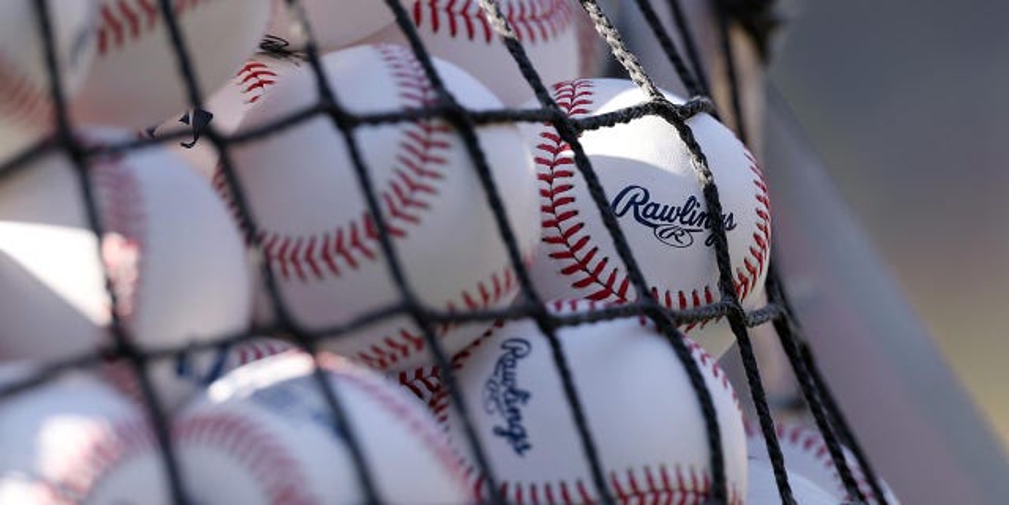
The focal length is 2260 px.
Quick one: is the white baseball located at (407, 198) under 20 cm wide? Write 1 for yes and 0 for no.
1
